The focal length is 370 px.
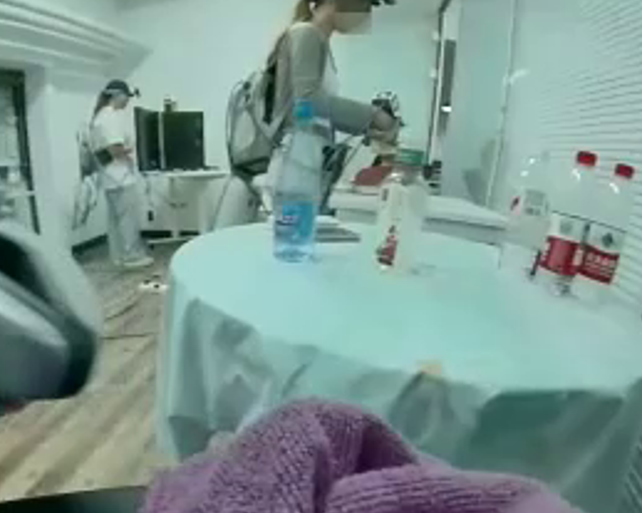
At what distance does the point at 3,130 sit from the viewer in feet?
9.632

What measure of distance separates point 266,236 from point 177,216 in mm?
3493

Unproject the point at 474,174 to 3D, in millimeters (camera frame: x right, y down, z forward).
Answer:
(841, -470, 2080)

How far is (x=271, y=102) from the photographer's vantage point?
1411 millimetres

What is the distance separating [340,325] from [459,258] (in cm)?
44.8

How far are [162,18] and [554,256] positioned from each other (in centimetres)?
463.8

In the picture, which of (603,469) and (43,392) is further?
(603,469)

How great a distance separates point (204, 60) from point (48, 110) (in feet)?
5.405

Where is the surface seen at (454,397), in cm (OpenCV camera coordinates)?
(11.2, 11.0, 28.4)

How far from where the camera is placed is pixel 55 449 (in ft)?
3.086

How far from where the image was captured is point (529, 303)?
0.511 metres

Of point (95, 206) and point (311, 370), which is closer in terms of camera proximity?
point (311, 370)

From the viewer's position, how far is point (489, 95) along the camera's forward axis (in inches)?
75.51

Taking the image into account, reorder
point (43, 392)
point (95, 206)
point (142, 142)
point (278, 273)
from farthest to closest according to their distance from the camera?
point (95, 206)
point (142, 142)
point (278, 273)
point (43, 392)

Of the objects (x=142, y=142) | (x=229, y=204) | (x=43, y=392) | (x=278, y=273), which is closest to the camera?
(x=43, y=392)

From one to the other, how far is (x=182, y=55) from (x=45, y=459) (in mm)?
4143

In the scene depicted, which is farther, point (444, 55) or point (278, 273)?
point (444, 55)

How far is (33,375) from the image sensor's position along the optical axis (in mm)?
83

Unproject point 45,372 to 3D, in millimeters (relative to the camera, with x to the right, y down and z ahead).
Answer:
(-77, 29, 84)

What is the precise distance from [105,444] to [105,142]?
8.637ft

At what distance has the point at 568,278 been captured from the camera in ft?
1.900

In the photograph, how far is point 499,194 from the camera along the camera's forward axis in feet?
5.357

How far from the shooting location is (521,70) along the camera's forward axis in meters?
1.486
